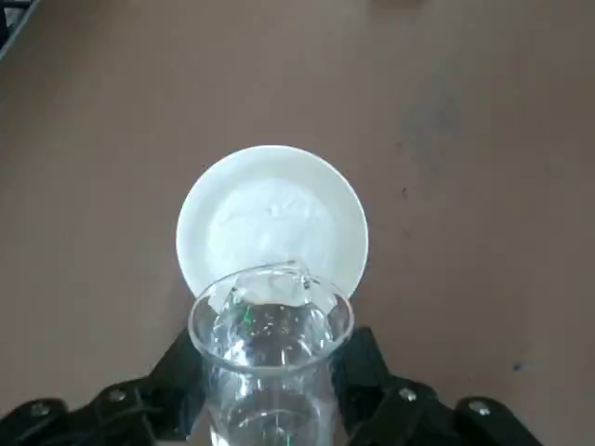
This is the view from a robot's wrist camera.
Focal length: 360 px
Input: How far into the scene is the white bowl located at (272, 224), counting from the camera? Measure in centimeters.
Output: 26.4
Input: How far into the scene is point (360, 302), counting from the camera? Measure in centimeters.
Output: 27.0
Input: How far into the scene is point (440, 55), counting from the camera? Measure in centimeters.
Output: 31.6
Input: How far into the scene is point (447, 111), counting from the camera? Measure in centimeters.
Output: 30.7
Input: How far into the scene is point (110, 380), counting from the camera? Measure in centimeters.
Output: 23.9
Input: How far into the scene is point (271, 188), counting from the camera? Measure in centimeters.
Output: 26.1
